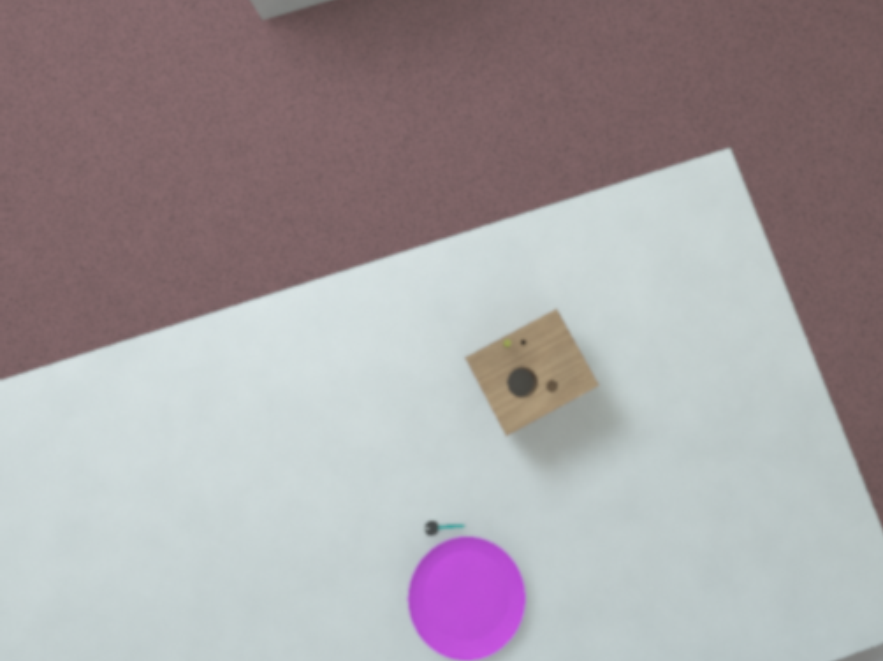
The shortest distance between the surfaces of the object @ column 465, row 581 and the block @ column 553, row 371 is 5.2 inches.
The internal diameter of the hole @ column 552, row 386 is 0.6 inches.
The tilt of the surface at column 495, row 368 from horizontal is 0 deg.
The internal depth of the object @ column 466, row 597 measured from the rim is 0.4 inches.
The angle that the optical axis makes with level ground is 84 deg.
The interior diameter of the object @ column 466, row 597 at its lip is 5.7 inches.
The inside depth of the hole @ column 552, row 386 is 0.4 inches.
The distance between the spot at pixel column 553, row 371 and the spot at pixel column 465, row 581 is 11.4 inches.
